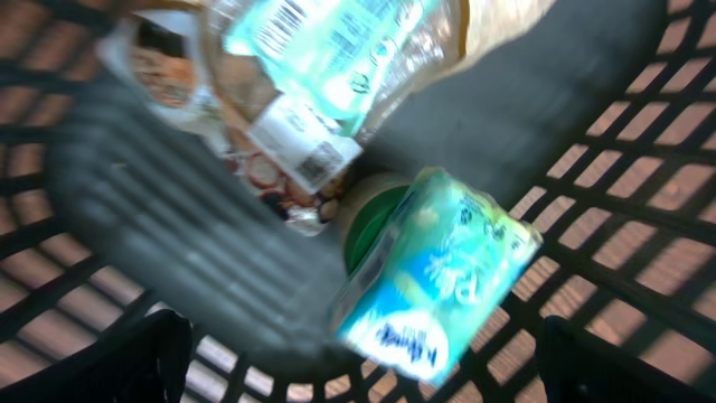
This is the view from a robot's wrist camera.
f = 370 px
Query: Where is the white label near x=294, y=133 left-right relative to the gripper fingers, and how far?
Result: 3 centimetres to the left
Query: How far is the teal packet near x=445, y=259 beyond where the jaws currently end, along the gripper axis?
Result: 4 centimetres
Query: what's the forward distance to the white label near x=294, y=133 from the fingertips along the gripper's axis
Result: 12 centimetres
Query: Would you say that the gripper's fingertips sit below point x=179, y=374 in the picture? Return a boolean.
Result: False
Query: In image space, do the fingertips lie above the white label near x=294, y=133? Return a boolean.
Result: False
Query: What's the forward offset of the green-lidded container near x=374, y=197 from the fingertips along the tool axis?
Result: 9 centimetres
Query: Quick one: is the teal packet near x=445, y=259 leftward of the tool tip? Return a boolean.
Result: False
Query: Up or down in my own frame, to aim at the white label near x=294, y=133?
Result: Up
